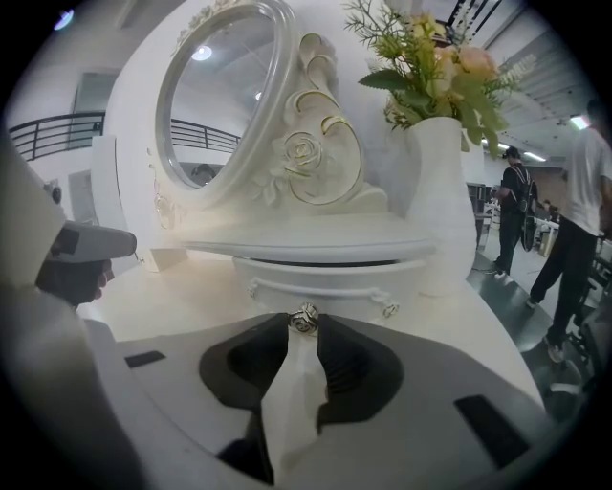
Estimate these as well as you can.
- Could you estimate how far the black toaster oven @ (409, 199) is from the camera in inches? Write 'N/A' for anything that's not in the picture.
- N/A
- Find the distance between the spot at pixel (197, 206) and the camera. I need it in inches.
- approx. 11.9 inches
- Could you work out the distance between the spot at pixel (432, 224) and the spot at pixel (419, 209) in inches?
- approx. 1.0 inches
